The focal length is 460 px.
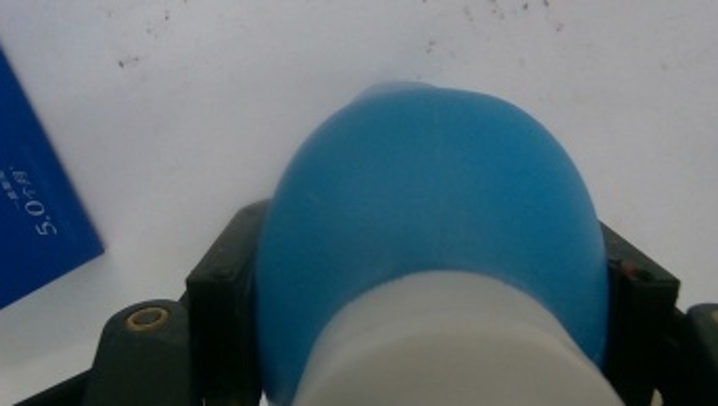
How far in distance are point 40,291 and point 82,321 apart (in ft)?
0.086

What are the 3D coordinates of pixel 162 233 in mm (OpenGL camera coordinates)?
(-102, -16, -235)

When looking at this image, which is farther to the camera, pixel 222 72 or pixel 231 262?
pixel 222 72

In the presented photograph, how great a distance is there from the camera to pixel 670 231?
0.747 feet

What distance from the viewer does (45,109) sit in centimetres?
22.1

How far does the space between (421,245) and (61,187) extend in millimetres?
210

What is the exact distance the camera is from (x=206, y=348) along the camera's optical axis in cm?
8.0

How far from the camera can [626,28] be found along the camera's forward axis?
207mm

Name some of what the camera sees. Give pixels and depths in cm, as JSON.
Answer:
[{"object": "blue bottle", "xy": [434, 191], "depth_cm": 7.7}]

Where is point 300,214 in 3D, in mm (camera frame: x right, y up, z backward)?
(-10, -2, -81)

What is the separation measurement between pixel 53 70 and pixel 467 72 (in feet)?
0.651

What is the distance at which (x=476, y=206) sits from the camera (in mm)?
77

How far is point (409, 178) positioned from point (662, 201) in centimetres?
20.5

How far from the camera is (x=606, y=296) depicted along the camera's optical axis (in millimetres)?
84

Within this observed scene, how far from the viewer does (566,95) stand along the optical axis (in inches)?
8.45

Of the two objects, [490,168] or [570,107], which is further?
[570,107]

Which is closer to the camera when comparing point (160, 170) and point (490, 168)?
point (490, 168)

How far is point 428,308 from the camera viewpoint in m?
0.060
